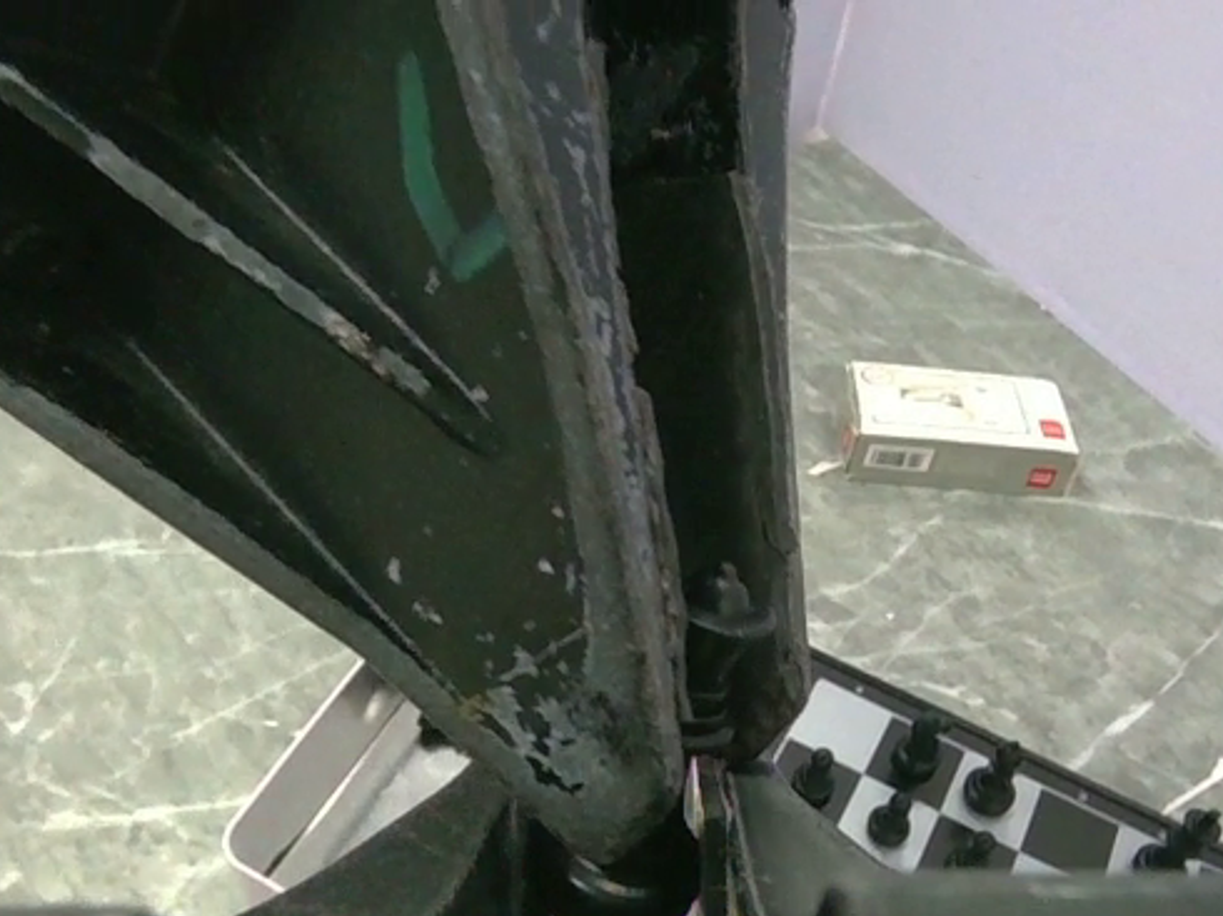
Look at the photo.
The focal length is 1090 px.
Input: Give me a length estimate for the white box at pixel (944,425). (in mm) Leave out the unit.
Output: 116
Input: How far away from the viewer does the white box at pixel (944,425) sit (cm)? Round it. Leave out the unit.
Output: 53
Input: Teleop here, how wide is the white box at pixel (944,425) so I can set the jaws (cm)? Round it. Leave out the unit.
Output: 6
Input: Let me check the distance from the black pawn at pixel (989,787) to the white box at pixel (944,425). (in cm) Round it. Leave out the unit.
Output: 20
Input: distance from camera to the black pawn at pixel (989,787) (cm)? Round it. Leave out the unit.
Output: 41
